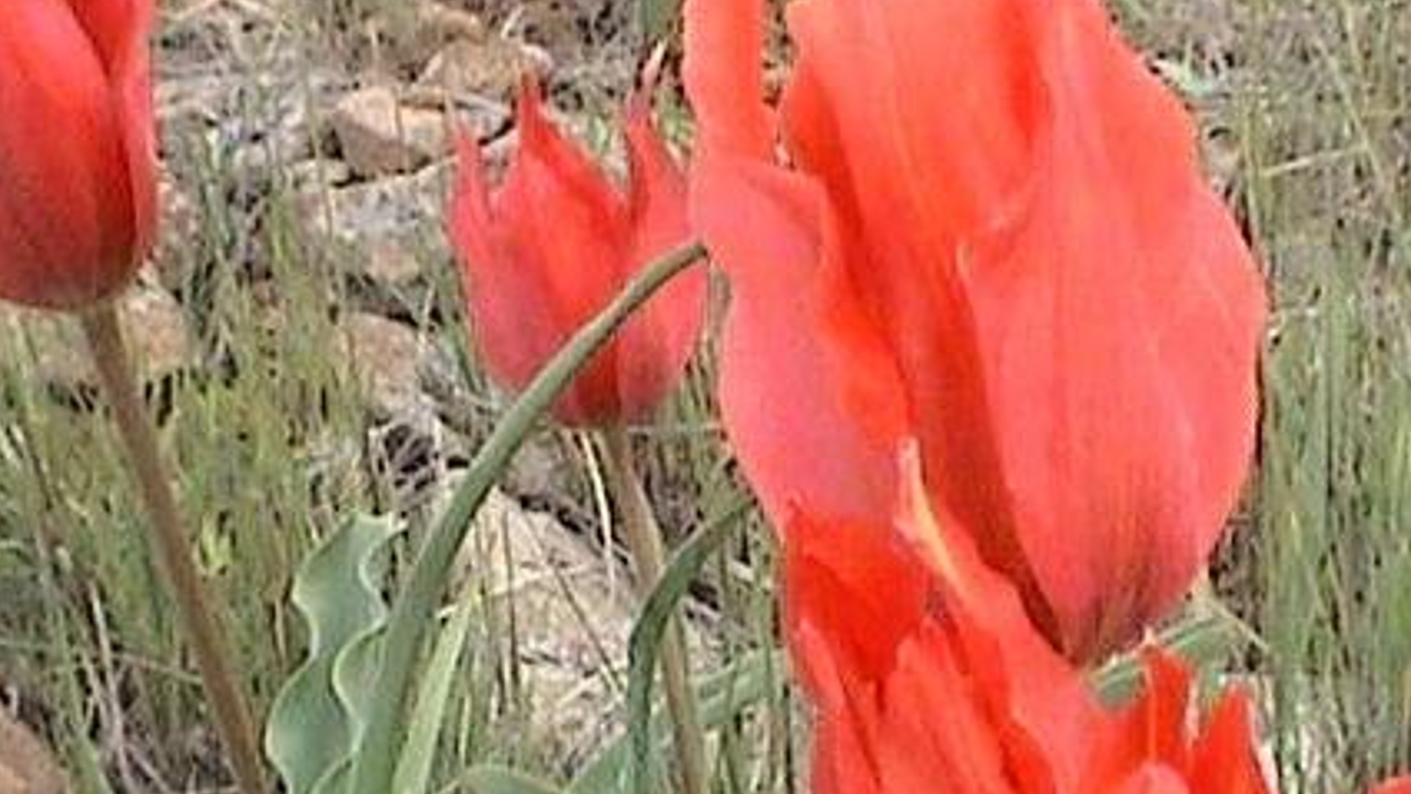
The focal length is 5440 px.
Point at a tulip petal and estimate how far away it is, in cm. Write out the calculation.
Location: (1113, 347)
Edge pixels: (1093, 14), (1113, 646)
Size in pixels = sqrt((1113 - 1093)^2 + (646 - 14)^2) = 632 px
Physical size: about 6.2 cm
Distance from the camera = focal length * physical size / size in pixels = 5440 * 6.2 / 632 = 53.4 cm
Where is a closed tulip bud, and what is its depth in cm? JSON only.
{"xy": [974, 247], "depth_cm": 52.9}
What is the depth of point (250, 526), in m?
0.996
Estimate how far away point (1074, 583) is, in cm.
54.7
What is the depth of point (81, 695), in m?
0.988
